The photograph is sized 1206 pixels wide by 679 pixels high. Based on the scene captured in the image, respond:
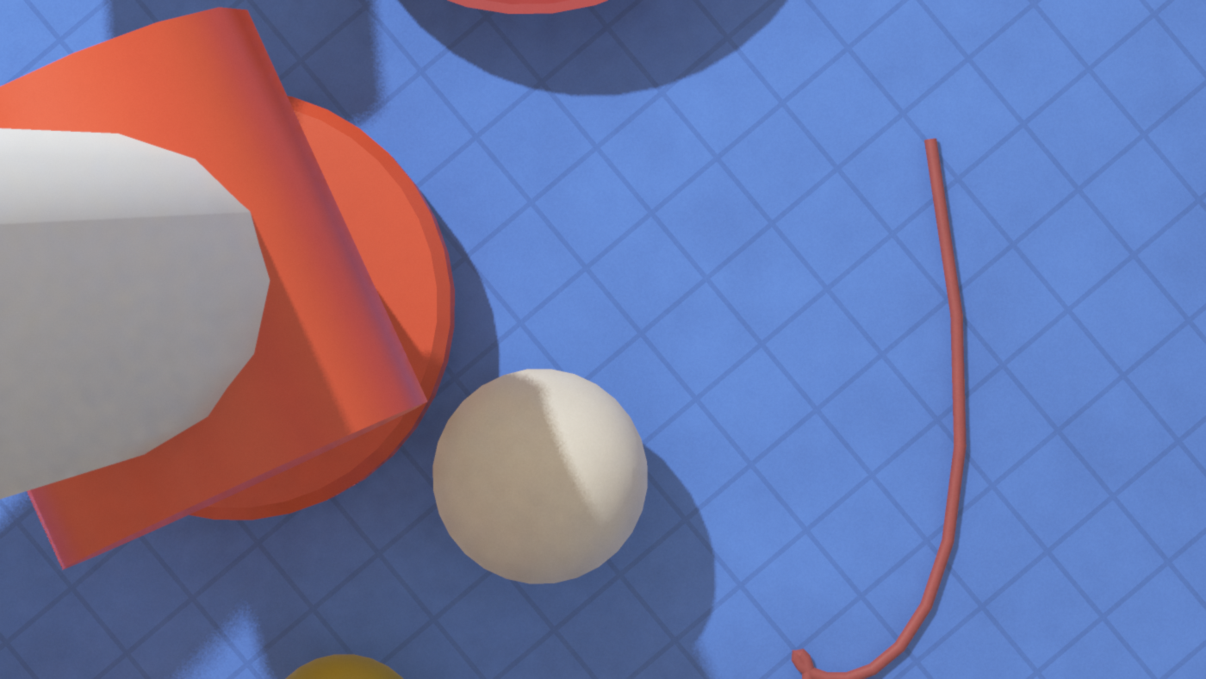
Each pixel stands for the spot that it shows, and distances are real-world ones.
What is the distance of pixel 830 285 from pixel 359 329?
259mm

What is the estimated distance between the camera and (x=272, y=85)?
2.508ft

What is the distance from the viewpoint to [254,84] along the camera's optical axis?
750 millimetres

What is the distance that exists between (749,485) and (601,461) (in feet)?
0.253

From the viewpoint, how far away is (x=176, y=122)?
72.9 centimetres

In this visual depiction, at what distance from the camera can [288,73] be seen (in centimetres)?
97.0

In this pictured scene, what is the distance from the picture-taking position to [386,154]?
0.937 m

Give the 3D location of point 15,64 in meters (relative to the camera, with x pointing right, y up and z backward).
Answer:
(-0.189, 0.089, -0.970)

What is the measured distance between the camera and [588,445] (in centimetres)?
90.7

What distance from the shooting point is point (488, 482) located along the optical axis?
90.5 cm

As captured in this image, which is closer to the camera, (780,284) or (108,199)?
(108,199)

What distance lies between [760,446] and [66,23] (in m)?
0.261

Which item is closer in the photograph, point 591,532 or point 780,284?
point 591,532

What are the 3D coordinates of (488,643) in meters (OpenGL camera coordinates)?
(-0.037, -0.097, -0.967)

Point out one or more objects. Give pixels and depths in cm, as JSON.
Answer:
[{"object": "ball", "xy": [540, 476], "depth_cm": 90.1}]

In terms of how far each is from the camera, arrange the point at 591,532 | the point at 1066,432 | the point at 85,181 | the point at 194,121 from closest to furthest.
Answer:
the point at 85,181 → the point at 194,121 → the point at 591,532 → the point at 1066,432

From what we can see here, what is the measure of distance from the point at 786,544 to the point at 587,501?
9.1cm

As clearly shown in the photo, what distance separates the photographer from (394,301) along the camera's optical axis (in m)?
0.934
